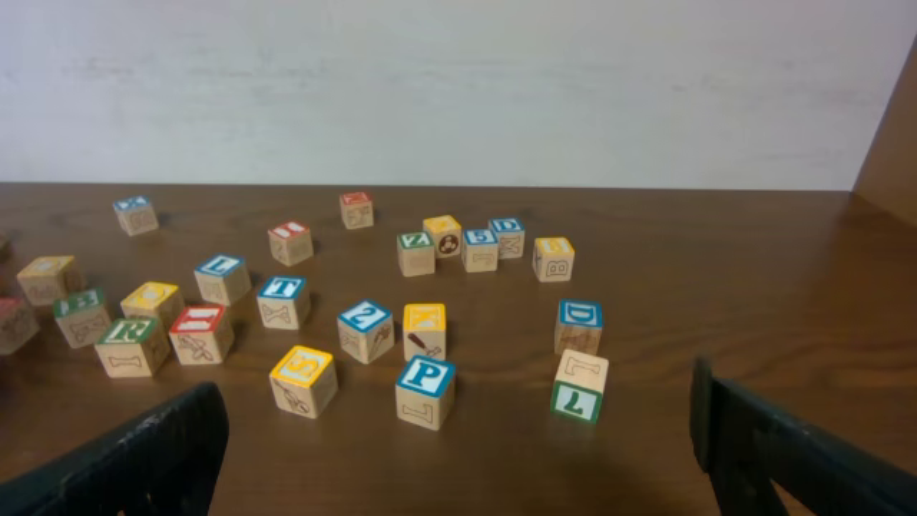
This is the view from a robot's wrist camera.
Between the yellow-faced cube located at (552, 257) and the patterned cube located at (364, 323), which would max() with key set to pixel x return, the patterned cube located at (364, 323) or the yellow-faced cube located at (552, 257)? the yellow-faced cube
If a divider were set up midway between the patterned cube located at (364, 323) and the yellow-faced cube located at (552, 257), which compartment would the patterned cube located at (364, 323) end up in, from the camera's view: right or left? left
